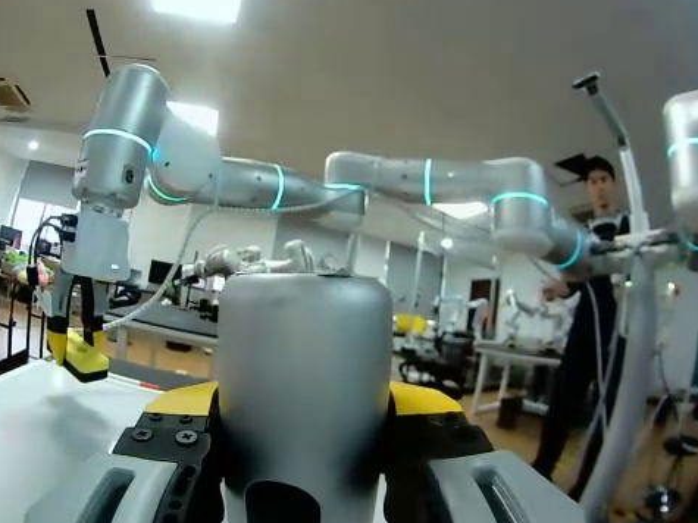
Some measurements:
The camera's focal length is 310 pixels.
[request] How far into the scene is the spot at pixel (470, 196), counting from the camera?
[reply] 2.0 feet.
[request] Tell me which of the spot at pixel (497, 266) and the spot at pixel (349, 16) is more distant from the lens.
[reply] The spot at pixel (497, 266).
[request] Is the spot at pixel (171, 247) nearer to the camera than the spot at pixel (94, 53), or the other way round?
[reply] The spot at pixel (94, 53).
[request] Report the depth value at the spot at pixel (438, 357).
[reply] 7.2 feet.
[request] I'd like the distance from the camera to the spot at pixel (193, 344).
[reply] 4.1 feet.
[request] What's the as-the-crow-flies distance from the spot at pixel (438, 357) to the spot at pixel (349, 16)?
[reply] 8.0 feet.
